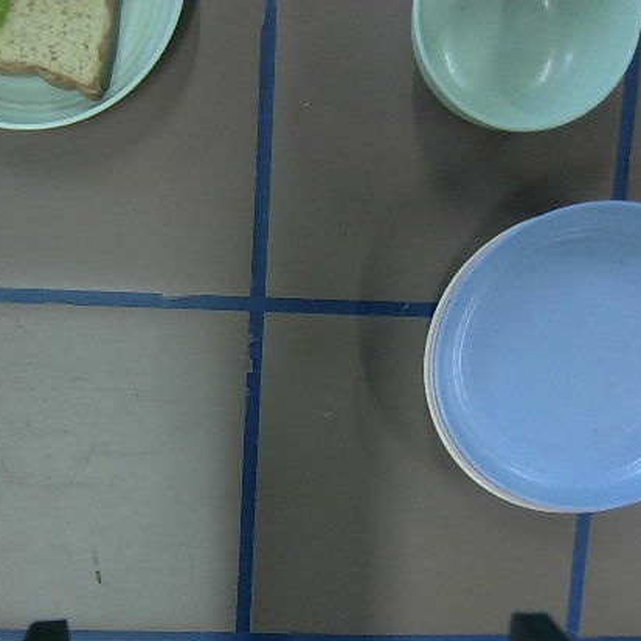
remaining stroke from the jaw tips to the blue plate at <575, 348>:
340 millimeters
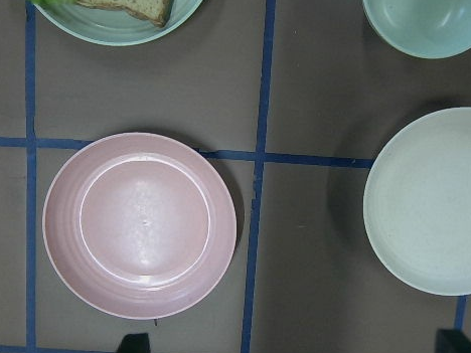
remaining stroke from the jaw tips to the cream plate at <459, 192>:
349 millimeters
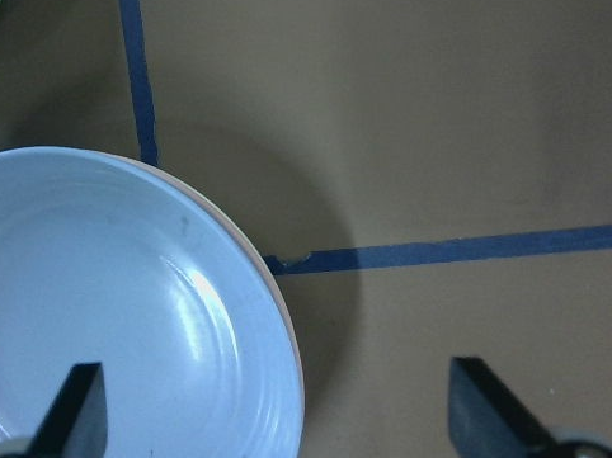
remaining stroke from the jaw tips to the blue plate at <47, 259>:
129 millimeters
